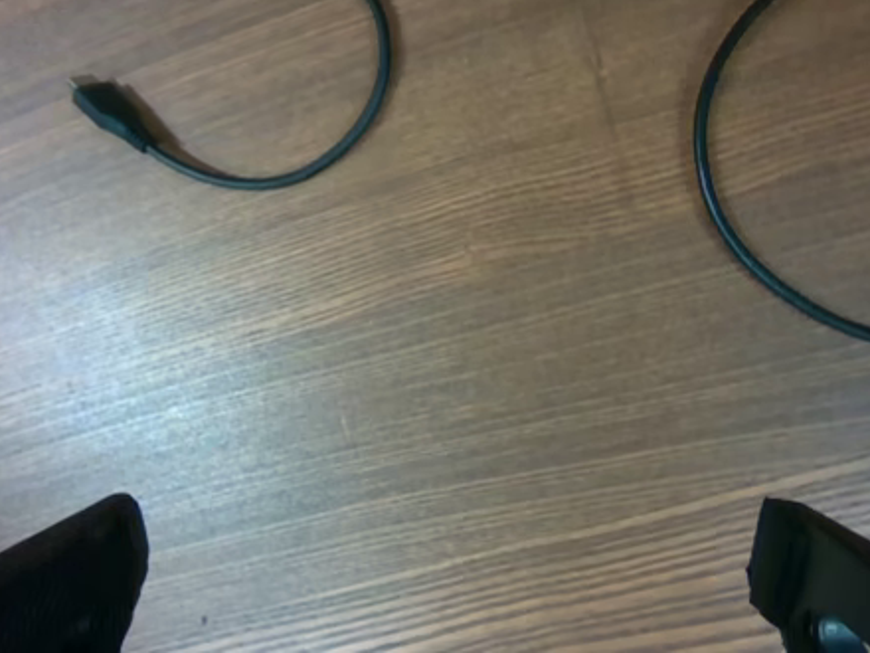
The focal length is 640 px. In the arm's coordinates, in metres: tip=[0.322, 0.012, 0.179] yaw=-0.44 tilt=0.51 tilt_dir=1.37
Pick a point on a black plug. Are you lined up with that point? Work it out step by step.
Black plug: pixel (101, 99)
Going straight down, the gripper lands at: (516, 404)
Error right in the picture ≈ -0.199 m
Error up in the picture ≈ 0.143 m
Picture right, in the arm's axes = (cos(yaw), sin(yaw)) = (cos(-0.44), sin(-0.44)) = (0.905, -0.426)
Picture up, in the arm's axes = (-sin(yaw), cos(yaw)) = (0.426, 0.905)
Move = error right × picture right + error up × picture up = -0.199 × (0.905, -0.426) + 0.143 × (0.426, 0.905) = (-0.119, 0.214) m
Target = tip + move = (0.322, 0.012) + (-0.119, 0.214) = (0.203, 0.226) m
Length of the move = √((-0.119)² + 0.214²) = 0.245 m
Lined up (within 0.02 m)? 0.245 ≥ 0.02, so no
